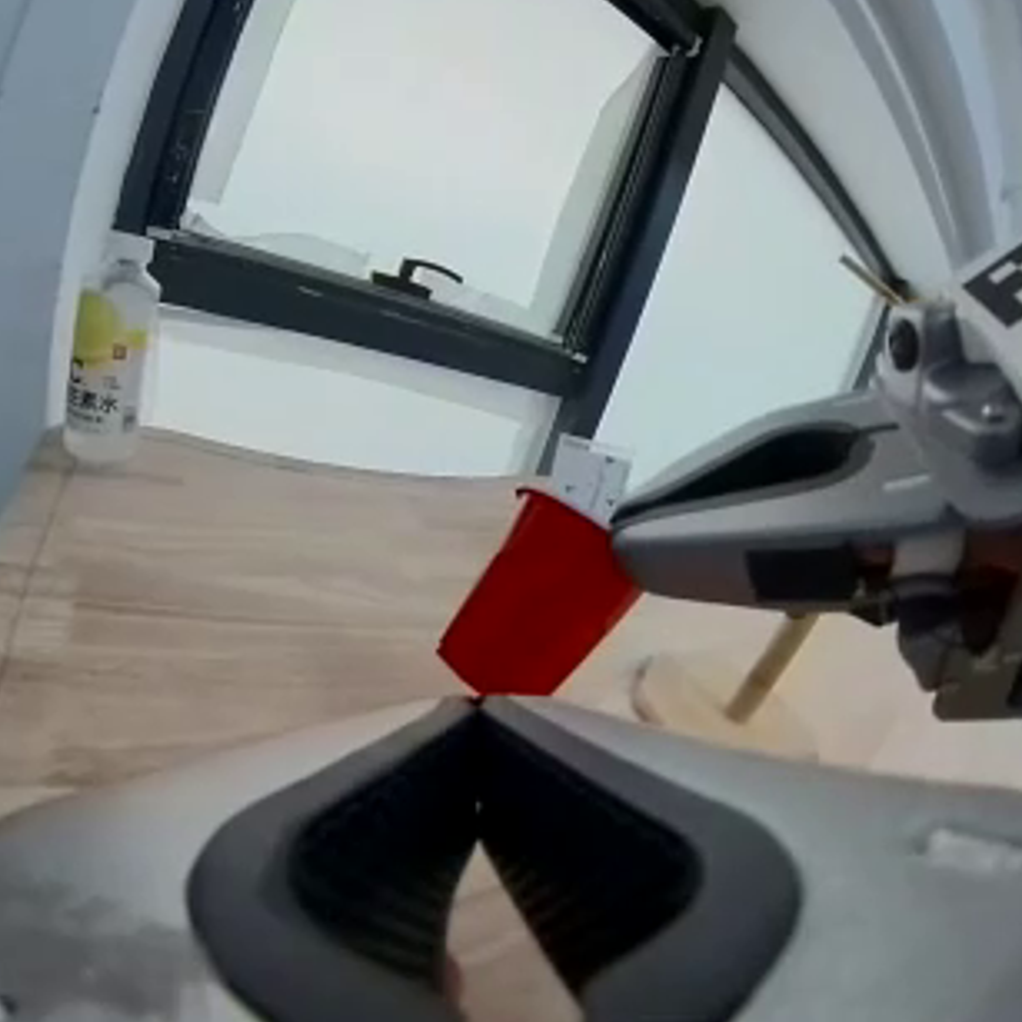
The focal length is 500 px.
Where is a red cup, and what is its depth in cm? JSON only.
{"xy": [540, 594], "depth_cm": 18.0}
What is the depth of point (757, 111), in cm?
106.3
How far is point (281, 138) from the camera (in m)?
0.701
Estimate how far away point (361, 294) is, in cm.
79.4
